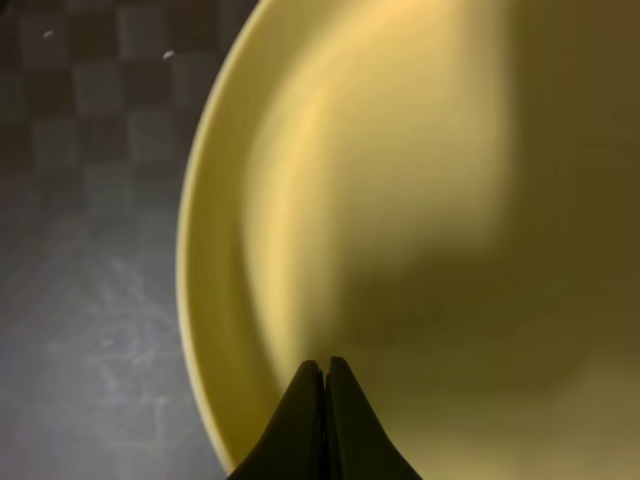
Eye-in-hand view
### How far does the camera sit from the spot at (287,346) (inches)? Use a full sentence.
The range from the camera to the spot at (287,346) is 4.3 in.

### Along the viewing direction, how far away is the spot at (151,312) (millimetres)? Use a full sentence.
The depth of the spot at (151,312) is 113 mm.

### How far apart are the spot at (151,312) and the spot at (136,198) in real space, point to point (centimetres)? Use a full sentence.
Measured in 3D, the distance from the spot at (151,312) to the spot at (136,198) is 3.0 cm.

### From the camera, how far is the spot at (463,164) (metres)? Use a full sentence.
From the lens, the spot at (463,164) is about 0.105 m away.

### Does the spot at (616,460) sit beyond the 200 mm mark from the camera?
no

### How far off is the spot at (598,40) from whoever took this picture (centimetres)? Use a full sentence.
The spot at (598,40) has a depth from the camera of 10.1 cm.

